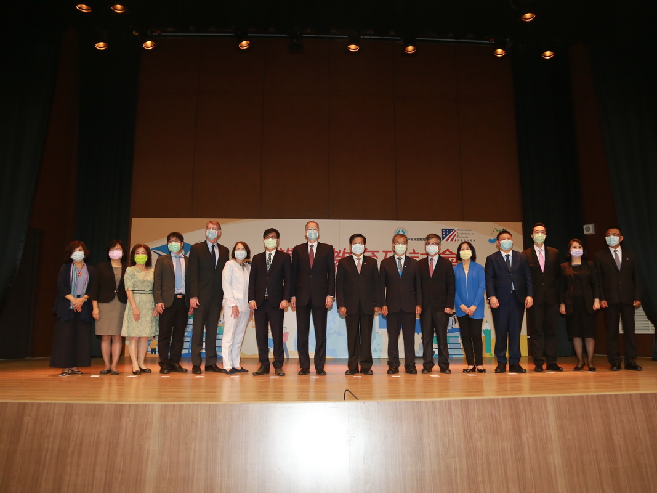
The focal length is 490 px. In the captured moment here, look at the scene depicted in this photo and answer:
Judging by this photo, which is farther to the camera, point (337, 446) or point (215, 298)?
point (215, 298)

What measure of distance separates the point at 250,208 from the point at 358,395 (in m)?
5.19

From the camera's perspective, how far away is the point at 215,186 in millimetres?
7893

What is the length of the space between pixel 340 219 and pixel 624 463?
5.53 metres

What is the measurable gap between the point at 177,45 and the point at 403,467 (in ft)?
25.5

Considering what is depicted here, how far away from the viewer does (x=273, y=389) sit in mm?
3519

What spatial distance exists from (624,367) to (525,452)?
127 inches

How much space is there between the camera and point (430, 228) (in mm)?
7590

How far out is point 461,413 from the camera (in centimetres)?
277

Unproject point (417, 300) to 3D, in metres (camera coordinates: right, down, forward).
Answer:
(0.91, 0.55, 4.94)

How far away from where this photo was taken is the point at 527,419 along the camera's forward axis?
280cm

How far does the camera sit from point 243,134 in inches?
316

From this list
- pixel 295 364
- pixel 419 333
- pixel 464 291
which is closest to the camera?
pixel 464 291

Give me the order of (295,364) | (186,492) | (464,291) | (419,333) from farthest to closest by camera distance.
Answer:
(419,333) > (295,364) > (464,291) > (186,492)

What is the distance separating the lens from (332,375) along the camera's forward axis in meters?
4.68

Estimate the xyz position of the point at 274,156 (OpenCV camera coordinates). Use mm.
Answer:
(-876, -1464, 7979)

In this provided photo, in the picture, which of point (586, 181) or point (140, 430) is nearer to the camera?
point (140, 430)

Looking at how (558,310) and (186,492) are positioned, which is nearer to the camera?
(186,492)

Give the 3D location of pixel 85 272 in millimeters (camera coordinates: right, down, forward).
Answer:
(-2460, 259, 5042)

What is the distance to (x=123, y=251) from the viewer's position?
16.9 feet

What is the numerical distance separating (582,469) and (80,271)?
4.65 meters

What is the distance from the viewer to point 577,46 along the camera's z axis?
8.14 meters

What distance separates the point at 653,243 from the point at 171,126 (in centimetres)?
732
